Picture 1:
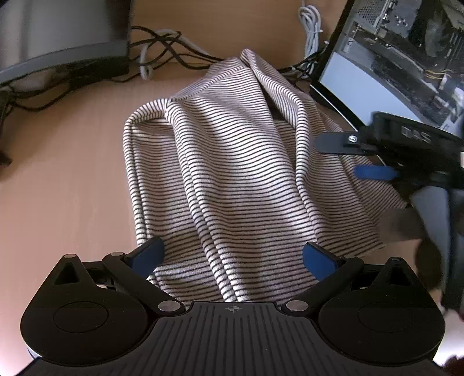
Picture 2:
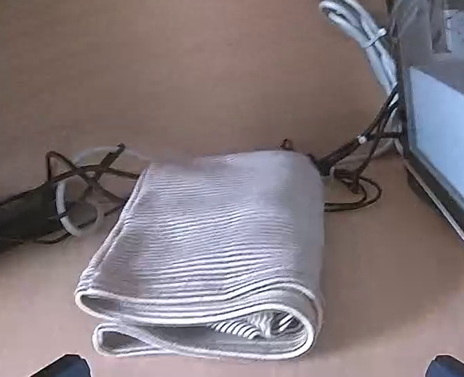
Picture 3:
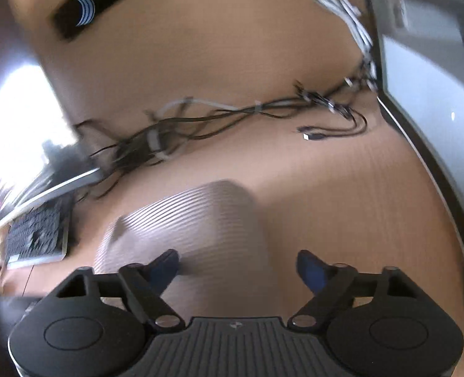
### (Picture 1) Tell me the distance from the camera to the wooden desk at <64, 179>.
16.6 centimeters

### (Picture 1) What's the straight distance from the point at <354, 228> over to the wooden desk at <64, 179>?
29.0 centimeters

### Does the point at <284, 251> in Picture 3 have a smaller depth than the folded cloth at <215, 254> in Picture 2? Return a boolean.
true

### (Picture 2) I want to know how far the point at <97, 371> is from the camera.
32.8 centimeters

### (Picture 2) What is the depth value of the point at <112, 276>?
32.9 centimeters

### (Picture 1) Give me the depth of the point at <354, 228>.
18.5 centimeters

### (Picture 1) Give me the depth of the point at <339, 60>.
34.2 centimeters

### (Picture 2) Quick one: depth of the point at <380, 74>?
53.0 centimeters

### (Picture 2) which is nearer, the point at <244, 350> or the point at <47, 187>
the point at <244, 350>

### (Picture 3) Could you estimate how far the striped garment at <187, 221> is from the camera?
14.7 centimeters

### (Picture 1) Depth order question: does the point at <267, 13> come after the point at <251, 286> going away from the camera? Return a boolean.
true

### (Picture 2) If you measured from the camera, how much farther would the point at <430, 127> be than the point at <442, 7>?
8.4 centimeters

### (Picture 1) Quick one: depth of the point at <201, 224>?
16.1 centimeters

